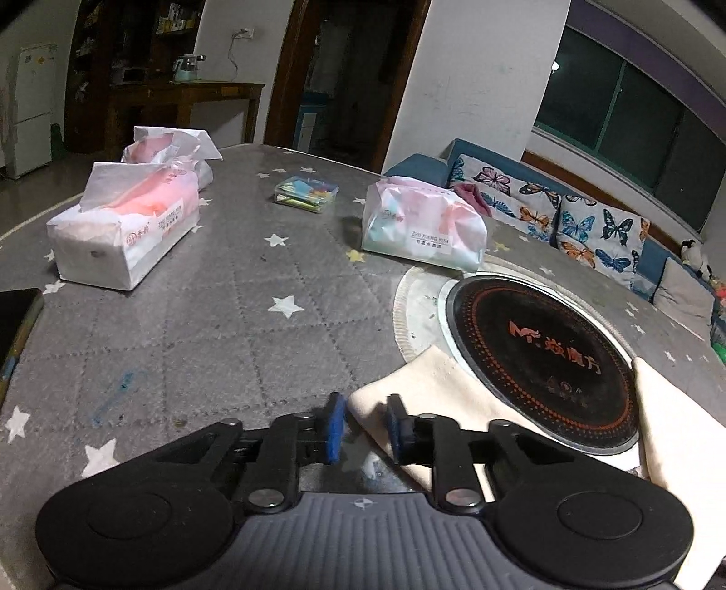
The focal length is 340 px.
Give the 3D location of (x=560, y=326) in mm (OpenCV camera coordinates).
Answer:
(210, 7, 318)

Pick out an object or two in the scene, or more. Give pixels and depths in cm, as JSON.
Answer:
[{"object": "star-printed table cover", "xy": [218, 318], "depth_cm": 20.2}, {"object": "round black cooktop", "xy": [540, 359], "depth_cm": 26.2}]

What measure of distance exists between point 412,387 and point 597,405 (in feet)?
0.604

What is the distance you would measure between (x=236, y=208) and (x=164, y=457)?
322 mm

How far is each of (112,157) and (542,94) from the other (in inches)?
104.86

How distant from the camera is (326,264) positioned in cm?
28.4

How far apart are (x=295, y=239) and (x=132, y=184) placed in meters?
0.160

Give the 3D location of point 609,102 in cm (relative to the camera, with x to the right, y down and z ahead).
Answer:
(192.9, -171.6, 169.8)

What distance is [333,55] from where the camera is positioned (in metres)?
2.835

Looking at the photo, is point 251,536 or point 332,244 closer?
point 251,536

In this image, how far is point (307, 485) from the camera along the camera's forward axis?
0.445ft

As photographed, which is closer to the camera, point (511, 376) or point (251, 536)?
point (251, 536)

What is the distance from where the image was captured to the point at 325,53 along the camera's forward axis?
282.7 centimetres

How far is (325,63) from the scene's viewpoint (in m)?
2.897

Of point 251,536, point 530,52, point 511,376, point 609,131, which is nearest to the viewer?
point 251,536

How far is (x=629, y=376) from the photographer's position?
0.919ft

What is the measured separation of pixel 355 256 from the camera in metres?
0.309

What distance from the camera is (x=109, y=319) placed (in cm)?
17.3
